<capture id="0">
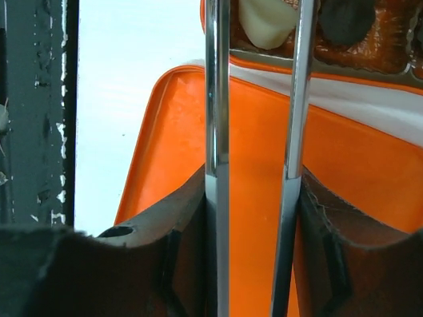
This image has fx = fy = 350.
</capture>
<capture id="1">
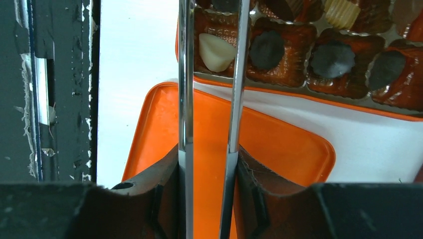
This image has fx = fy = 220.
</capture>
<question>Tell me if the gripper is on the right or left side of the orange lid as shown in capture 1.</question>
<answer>left</answer>
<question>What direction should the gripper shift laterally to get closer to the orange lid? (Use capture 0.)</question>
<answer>right</answer>
